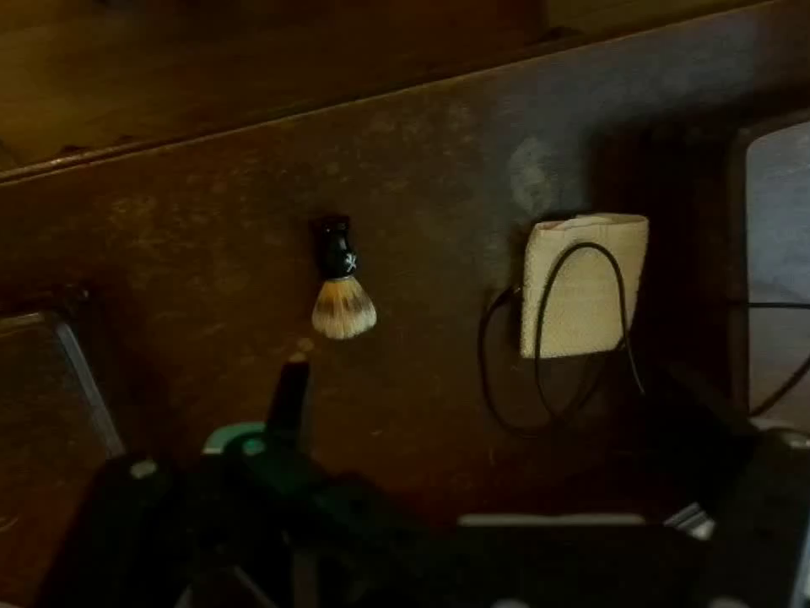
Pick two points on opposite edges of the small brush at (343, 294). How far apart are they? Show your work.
Actual size ~ 10.8 cm
Edge pixels: (343, 216), (343, 339)
Size in the image = 339 - 216 = 123 px
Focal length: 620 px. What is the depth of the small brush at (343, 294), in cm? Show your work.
Distance from the camera = focal length * actual size / size in the image = 620 * 10.8 / 123 = 54.4 cm
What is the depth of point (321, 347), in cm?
58.8
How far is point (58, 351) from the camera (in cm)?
41.5
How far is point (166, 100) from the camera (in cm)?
97.9
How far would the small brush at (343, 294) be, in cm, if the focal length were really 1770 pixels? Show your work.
Distance from the camera = focal length * actual size / size in the image = 1770 * 10.8 / 123 = 155.4 cm
